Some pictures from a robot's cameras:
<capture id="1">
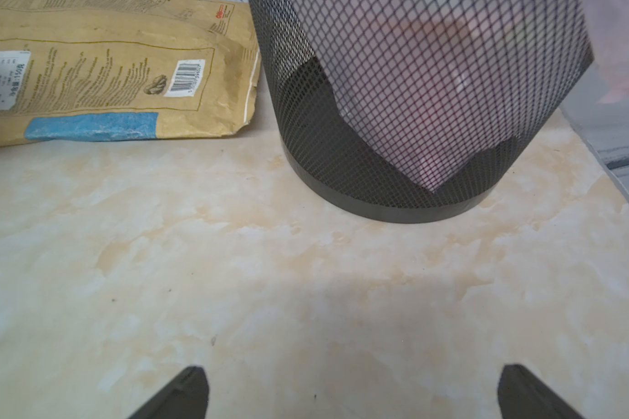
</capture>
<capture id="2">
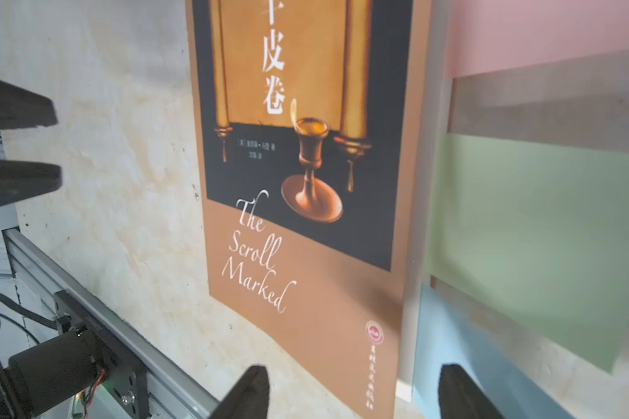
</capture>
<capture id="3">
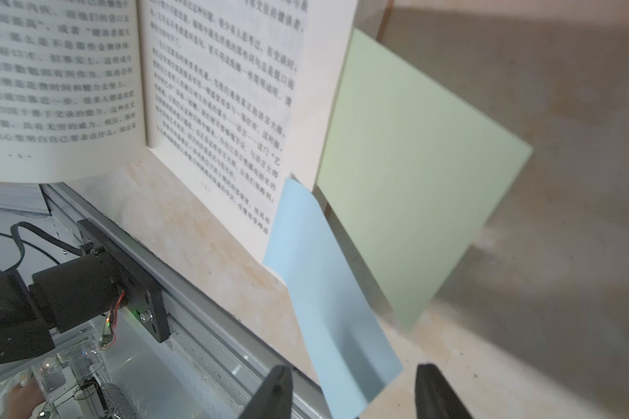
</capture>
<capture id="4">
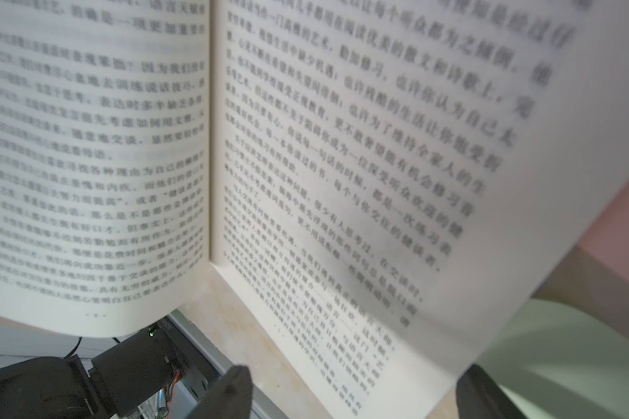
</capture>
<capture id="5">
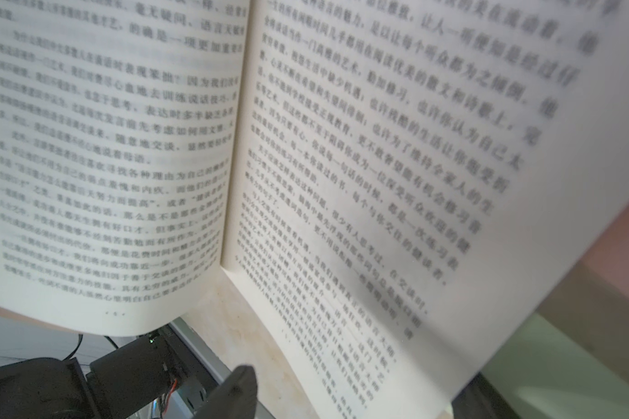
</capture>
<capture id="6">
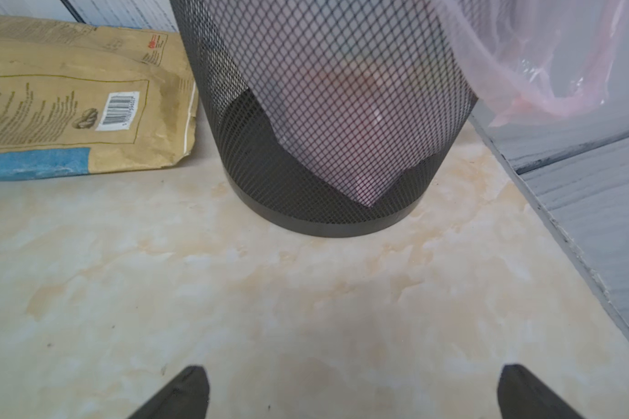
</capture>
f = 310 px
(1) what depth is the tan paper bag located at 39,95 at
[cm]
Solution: 22.5
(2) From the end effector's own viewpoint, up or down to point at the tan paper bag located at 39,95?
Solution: up
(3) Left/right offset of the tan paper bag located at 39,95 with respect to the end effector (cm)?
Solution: left: 23.4
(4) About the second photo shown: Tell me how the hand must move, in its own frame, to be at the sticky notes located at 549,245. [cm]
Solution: right: 6.7 / up: 2.4 / forward: 2.4
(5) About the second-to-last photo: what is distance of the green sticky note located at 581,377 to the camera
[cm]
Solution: 8.2
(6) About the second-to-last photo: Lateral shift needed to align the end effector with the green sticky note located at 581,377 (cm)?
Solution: right: 6.1
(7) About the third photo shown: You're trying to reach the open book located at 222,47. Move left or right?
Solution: left
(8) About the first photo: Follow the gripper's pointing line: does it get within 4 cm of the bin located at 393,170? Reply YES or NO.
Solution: YES
